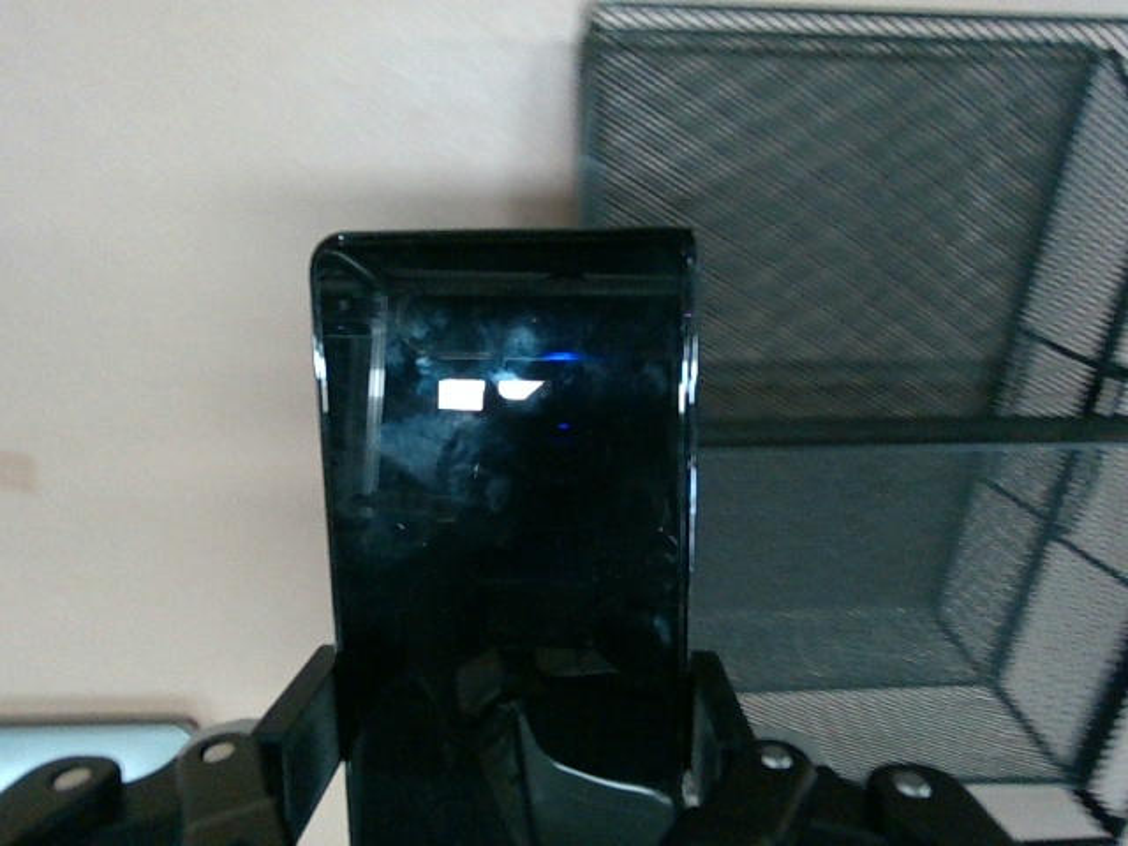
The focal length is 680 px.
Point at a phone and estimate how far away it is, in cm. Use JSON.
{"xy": [506, 374], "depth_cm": 12.8}
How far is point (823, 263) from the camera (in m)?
0.35
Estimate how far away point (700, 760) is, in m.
0.14
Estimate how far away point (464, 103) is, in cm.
30.9
